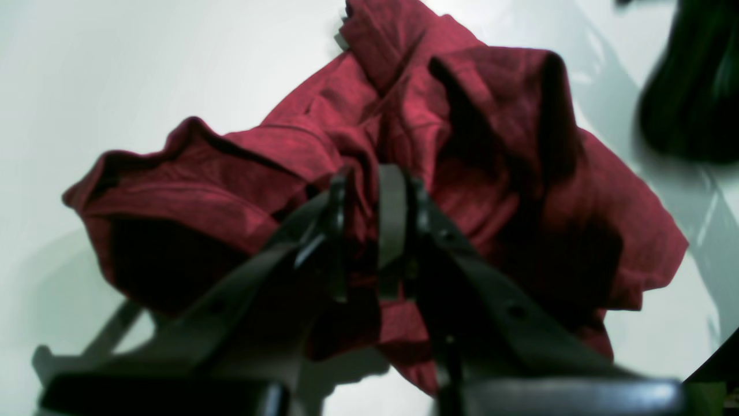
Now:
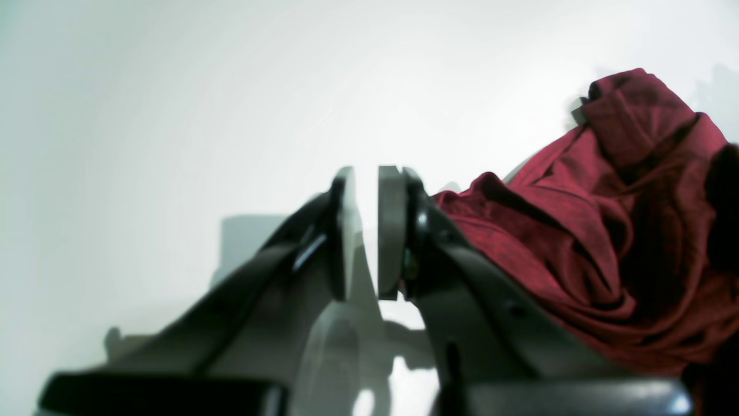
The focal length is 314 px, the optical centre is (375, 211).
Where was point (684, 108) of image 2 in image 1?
[428, 14]
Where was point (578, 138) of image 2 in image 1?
[339, 65]
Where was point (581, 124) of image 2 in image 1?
[345, 49]
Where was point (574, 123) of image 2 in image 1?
[338, 49]
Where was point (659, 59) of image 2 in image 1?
out of view
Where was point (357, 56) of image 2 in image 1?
out of view
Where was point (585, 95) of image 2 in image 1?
[345, 14]
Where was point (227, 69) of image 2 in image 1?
out of view
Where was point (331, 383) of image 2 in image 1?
out of view
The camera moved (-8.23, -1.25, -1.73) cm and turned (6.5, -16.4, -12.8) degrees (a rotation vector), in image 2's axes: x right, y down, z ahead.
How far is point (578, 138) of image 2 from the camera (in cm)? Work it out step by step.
In image 1: (339, 65)
Lens distortion: small
Corrected for the turn = (339, 65) rotated by (-6.5, 16.4, 12.8) degrees = (457, 109)
Shift in x = 457 - 578 = -121 px
Pixels from centre = 457 - 375 = 82 px
Depth = (focal length * move right - pixels from centre * move ahead) / shift = (314 * (-8.23) - 82 * (-1.73)) / (-121) = (-2584.22 - (-141.86)) / (-121) = -2442.36 / (-121) = 20.2 cm
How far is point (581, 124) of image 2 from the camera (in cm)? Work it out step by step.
In image 1: (345, 49)
Lens distortion: small
Corrected for the turn = (345, 49) rotated by (-6.5, 16.4, 12.8) degrees = (467, 95)
Shift in x = 467 - 581 = -114 px
Pixels from centre = 467 - 375 = 92 px
Depth = (focal length * move right - pixels from centre * move ahead) / shift = (314 * (-8.23) - 92 * (-1.73)) / (-114) = (-2584.22 - (-159.16)) / (-114) = -2425.06 / (-114) = 21.3 cm
